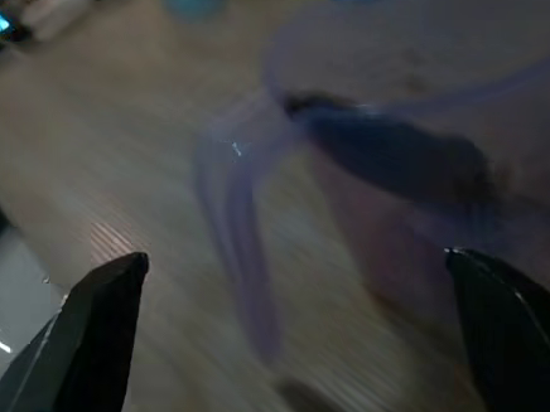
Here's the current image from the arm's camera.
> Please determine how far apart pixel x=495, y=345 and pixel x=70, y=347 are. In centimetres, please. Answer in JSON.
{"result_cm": 7}
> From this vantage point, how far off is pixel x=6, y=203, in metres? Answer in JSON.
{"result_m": 0.36}
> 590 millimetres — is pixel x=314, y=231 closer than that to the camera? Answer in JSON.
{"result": true}
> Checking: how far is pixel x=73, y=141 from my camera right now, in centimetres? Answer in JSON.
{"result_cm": 42}
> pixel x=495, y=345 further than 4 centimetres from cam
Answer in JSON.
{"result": true}
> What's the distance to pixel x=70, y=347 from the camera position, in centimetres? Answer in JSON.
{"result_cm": 7}
